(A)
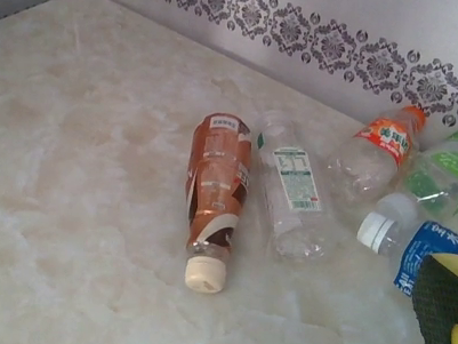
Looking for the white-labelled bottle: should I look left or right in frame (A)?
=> right
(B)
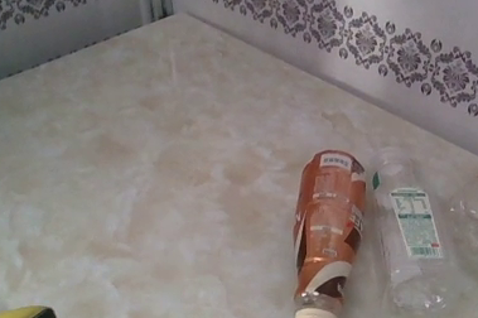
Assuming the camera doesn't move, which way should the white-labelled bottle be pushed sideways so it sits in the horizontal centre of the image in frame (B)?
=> left
